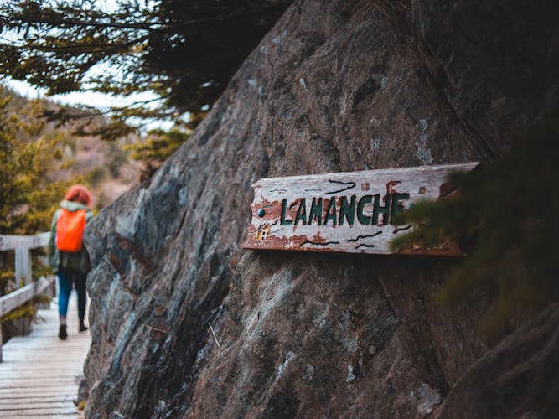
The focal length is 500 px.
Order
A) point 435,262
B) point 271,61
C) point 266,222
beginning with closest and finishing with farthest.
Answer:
point 435,262, point 266,222, point 271,61

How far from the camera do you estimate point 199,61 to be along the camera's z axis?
524 centimetres

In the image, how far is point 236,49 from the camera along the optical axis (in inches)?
206

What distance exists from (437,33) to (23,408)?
4870mm

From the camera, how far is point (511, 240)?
118 cm

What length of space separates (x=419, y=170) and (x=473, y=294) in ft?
1.95

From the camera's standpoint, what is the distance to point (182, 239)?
4220 mm

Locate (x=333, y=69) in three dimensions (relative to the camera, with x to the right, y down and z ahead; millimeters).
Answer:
(346, -887, 3188)

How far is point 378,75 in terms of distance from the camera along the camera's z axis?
9.46ft

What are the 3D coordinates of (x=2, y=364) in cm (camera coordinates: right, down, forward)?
(-336, 188, 603)

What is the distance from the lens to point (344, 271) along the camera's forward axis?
2649 millimetres

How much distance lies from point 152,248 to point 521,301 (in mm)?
3820

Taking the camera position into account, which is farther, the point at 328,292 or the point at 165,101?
the point at 165,101

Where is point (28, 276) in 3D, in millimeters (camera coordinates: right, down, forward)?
(-3941, 1061, 7830)

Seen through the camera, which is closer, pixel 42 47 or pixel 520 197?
pixel 520 197

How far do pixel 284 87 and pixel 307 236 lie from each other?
4.51ft

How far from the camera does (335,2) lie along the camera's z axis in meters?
3.53

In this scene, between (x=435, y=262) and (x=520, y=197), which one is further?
(x=435, y=262)

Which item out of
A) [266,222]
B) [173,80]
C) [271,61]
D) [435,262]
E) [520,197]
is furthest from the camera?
[173,80]

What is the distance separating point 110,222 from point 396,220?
4.14 meters

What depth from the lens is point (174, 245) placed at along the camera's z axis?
4348mm

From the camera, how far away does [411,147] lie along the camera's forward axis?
2.58 m

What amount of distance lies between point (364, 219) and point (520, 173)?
4.23 feet
